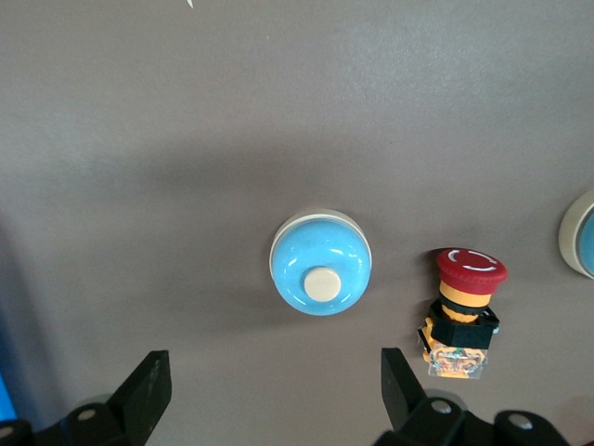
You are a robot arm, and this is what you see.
Prompt: Turning the photo 90 degrees so its left edge becomes the bottom, would the red emergency-stop button at (462, 307) be above or below the gripper?
Response: above

Prompt: Which way does the blue bell at (320, 264) slide in the picture if it's pulled away from the red emergency-stop button at (462, 307), left or right?
Response: left

